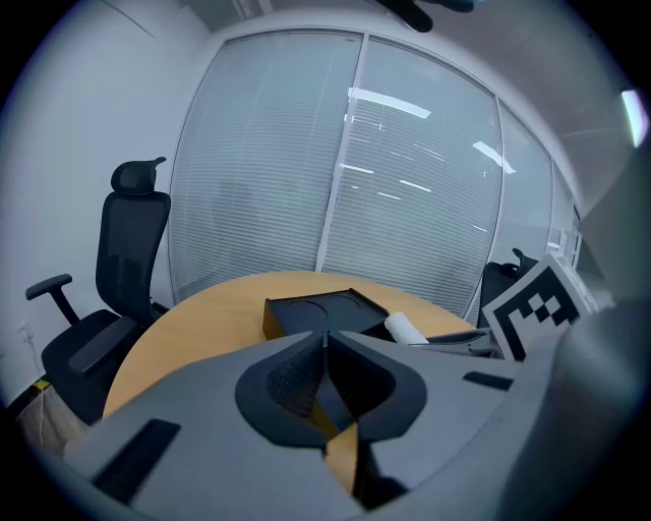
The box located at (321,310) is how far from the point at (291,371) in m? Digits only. 0.234
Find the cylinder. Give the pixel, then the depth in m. (406,328), 0.185 metres
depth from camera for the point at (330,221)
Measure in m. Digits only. 0.713
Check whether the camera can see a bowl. no
